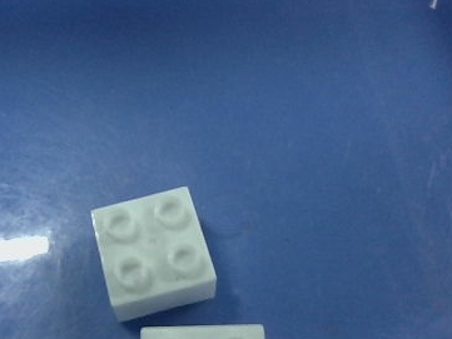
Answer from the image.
- teleop here, will the block at <150, 242> fit between the pads at 0.02 m open?
1) No 2) Yes
- 1)
